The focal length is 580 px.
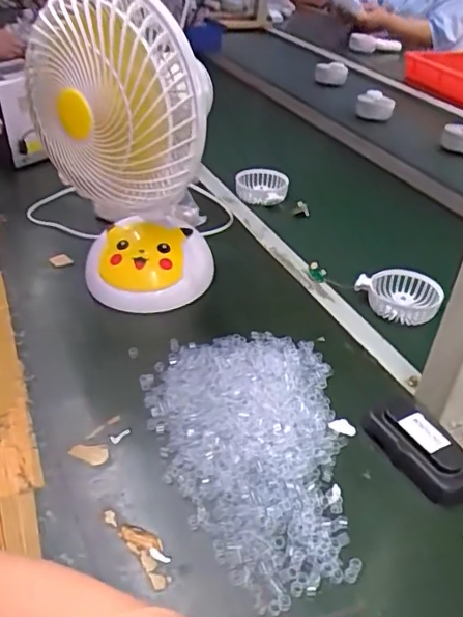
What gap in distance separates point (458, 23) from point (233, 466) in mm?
2013

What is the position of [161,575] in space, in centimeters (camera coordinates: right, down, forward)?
(-5.2, 19.6, 41.8)

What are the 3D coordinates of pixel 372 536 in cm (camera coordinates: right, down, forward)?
(11.0, 17.9, 44.9)

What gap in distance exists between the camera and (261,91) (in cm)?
146.4

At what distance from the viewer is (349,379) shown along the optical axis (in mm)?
588

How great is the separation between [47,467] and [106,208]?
0.433 metres

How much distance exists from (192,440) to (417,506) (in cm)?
19.8

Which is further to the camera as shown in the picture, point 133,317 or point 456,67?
point 456,67

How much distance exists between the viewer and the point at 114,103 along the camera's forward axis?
1.815ft

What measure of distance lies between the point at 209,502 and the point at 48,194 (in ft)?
2.050

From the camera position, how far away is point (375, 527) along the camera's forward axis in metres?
0.458

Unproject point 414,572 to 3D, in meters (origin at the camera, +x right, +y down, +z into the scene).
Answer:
(0.137, 0.197, 0.427)

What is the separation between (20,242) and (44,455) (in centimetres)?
41.4

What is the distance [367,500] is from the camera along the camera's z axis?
0.480 meters

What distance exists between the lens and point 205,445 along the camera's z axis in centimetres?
50.3

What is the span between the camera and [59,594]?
0.346 m

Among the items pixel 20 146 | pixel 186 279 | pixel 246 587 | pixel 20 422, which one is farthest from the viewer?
pixel 20 146

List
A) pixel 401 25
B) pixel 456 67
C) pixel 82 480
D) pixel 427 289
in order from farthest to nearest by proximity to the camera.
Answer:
1. pixel 401 25
2. pixel 456 67
3. pixel 427 289
4. pixel 82 480

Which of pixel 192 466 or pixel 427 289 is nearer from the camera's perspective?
pixel 192 466

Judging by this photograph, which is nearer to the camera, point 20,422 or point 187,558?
point 187,558

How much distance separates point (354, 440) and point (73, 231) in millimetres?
491

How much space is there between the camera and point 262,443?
0.501 metres

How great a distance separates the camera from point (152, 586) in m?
0.412
